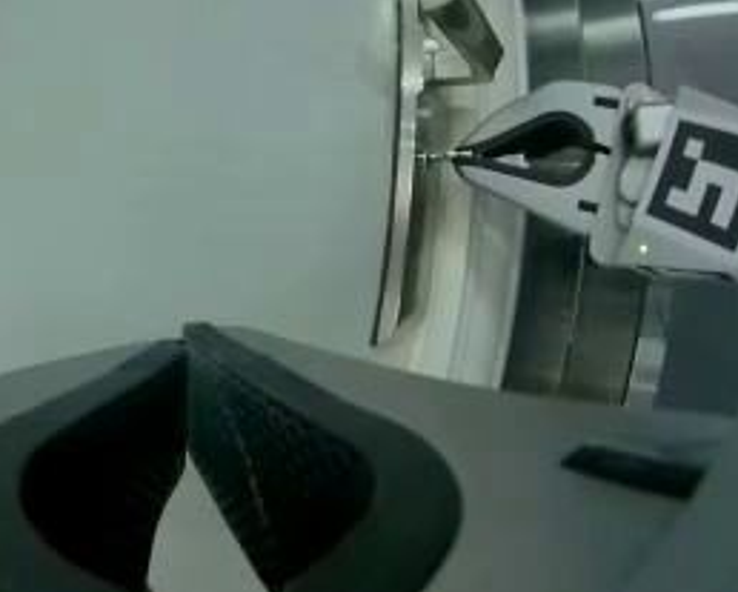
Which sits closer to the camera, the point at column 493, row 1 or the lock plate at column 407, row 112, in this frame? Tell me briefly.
The lock plate at column 407, row 112 is nearer the lens.

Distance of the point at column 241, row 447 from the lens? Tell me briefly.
It's 9.8 centimeters away.

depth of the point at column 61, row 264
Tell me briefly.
The camera is 11.0 centimeters from the point at column 61, row 264.

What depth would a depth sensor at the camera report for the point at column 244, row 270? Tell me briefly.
The point at column 244, row 270 sits about 18.8 centimeters away.

